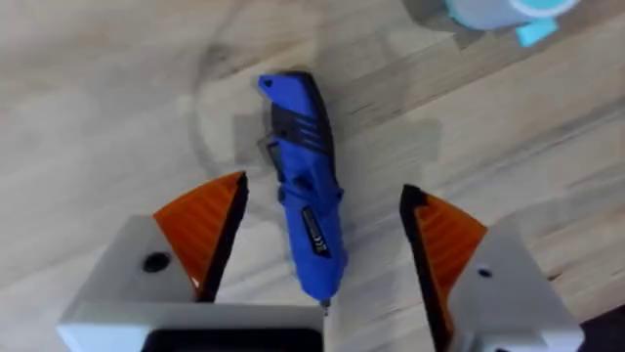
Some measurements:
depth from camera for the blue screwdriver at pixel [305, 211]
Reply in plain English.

Depth: 29.1 cm.

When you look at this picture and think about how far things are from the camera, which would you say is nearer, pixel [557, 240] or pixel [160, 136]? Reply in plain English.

Looks like pixel [160, 136].

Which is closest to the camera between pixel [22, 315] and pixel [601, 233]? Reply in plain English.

Pixel [22, 315] is closer.

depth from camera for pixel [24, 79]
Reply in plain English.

28.1 cm or so.

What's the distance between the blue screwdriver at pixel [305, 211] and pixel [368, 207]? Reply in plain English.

7.7 cm

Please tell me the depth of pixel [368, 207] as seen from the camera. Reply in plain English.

Roughly 34.1 cm.

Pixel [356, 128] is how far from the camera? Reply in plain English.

32.0 cm from the camera.

